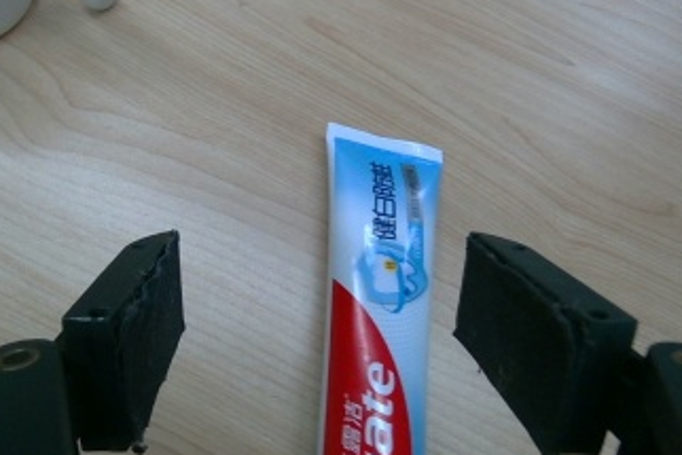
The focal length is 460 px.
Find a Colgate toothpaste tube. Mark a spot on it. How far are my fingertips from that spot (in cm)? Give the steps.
Where the fingertips would meet: pixel (317, 259), depth: about 11.2 cm
Colgate toothpaste tube: pixel (378, 329), depth: about 16.9 cm
Ahead = object depth - fingertip depth = 16.9 - 11.2 = 5.7 cm
Right of the fingertips: about 2.7 cm
Down from the fingertips: about 2.9 cm
Distance = sqrt(ahead^2 + right^2 + down^2) = sqrt(5.7^2 + 2.7^2 + 2.9^2) = 6.9 cm
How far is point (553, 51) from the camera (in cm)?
25.8
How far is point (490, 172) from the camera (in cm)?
22.8
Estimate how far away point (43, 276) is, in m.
0.188
